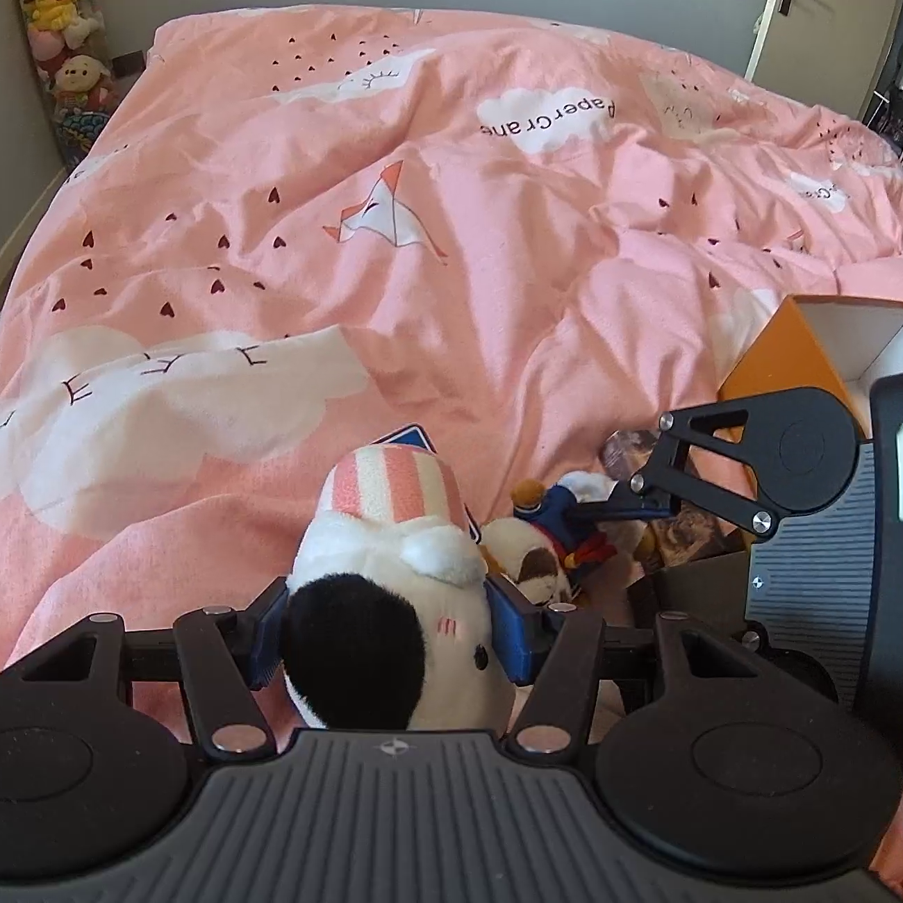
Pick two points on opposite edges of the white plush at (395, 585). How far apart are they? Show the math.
Real size ≈ 5.2 cm
Edge pixels: (287, 584), (483, 586)
Apparent size = √((483 − 287)² + (586 − 584)²) = 196 px
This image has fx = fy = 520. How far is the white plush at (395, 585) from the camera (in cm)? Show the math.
Depth = focal length × real size ÷ apparent size = 520 × 5.2 ÷ 196 = 13.8 cm
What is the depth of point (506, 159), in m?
0.42
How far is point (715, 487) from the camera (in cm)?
15.9
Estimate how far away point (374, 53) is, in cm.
61.8
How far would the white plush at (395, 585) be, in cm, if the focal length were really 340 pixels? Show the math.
Depth = focal length × real size ÷ apparent size = 340 × 5.2 ÷ 196 = 9.0 cm
